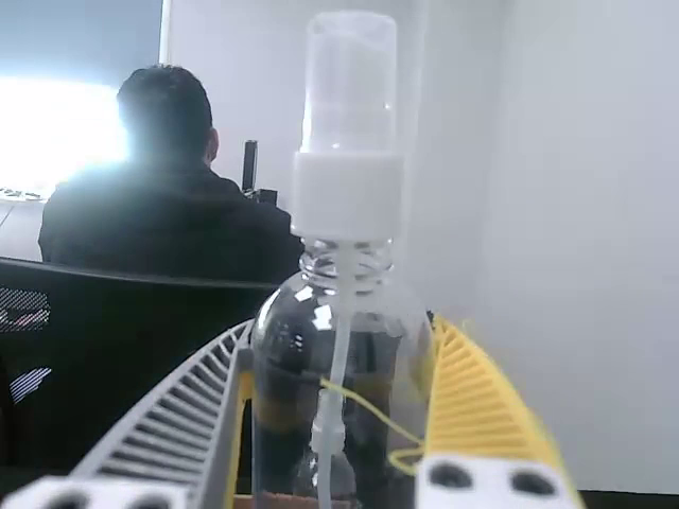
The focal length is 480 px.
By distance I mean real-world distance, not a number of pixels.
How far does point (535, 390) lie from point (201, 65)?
5.914 feet

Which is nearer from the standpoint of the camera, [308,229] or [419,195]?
[308,229]

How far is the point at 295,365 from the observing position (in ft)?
0.354

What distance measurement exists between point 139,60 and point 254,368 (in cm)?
234.1

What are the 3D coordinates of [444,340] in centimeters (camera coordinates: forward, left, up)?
(11.2, -2.7, -2.2)

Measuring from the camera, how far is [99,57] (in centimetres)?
214.2

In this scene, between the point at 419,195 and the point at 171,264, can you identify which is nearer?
the point at 171,264

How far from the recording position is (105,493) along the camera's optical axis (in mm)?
69

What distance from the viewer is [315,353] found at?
0.107 m

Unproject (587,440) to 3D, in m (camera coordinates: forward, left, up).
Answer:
(1.093, -0.586, -0.436)

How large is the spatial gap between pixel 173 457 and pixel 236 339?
0.127 ft

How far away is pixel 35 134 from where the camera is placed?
7.089 feet

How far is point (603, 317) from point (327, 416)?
45.17 inches

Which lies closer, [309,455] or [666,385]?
[309,455]

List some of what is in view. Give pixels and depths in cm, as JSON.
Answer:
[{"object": "capped spray bottle", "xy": [337, 351], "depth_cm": 10.6}]

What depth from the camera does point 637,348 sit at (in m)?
0.968

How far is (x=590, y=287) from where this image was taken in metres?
1.124

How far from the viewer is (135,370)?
627 mm
